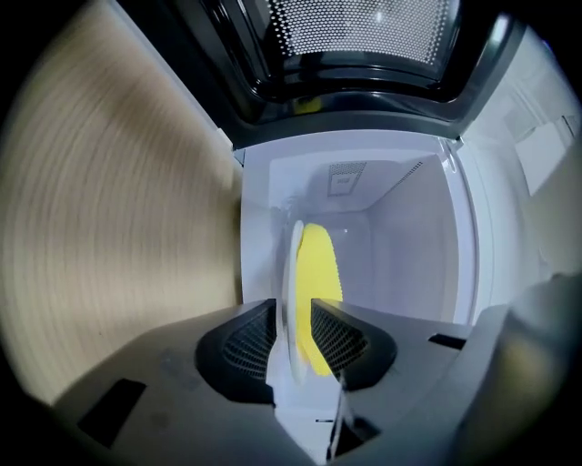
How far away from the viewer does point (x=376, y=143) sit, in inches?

It's about 3.8 in away.

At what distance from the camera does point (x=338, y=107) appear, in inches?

Its depth is about 3.0 in.

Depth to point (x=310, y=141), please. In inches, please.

4.1 in from the camera.

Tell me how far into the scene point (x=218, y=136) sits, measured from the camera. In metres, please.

About 0.095 m.

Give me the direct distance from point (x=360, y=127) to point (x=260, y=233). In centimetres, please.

Looks like 12.2 cm.

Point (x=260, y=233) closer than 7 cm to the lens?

nope

